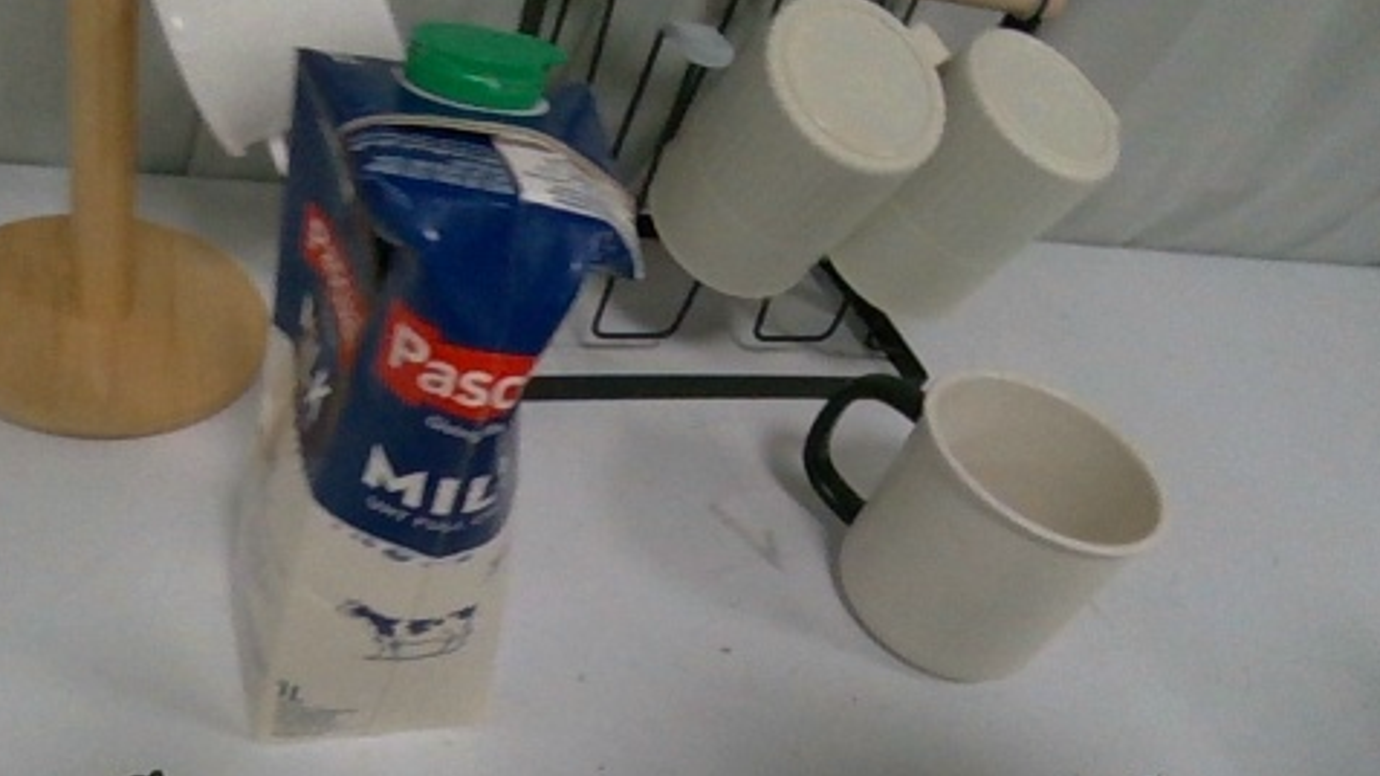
(1) If you cut the picture in two and binned the half without the cup, which half, right or left, did you bin? Answer in JSON.
Solution: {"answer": "left"}
(2) Is a leftward sweep from the image centre the one that risks meeting the cup? Answer in JSON.
Solution: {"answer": "no"}
(3) Suppose the picture is drawn on a screen starting at its bottom row. Which shows up first, the white mug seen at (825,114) or the cup? Answer in JSON.
Solution: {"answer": "the cup"}
